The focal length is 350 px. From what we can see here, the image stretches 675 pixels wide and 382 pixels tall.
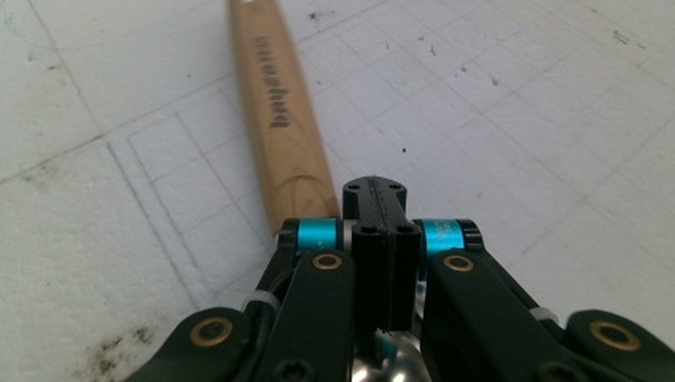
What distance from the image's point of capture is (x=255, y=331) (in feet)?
0.191

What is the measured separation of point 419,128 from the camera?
13.8cm

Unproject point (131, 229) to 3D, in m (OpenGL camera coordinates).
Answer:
(-0.070, -0.013, -0.116)

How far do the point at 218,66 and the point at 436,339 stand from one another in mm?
140

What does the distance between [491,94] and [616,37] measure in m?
0.080

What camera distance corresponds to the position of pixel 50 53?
15.6 cm

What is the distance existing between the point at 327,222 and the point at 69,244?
92mm

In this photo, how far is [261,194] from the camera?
4.74 inches

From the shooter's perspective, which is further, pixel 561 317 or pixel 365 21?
pixel 365 21

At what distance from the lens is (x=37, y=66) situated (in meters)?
0.152

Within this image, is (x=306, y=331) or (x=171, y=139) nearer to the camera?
(x=306, y=331)

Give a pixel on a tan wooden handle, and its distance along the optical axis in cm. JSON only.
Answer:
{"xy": [277, 120], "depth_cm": 11.9}

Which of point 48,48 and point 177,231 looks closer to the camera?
point 177,231

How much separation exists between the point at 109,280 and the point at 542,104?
0.175 m

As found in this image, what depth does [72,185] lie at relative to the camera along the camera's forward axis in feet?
0.407

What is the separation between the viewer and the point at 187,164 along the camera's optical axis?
0.129 metres

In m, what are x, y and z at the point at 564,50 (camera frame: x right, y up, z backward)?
(0.107, 0.066, -0.162)

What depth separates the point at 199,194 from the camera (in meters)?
0.123
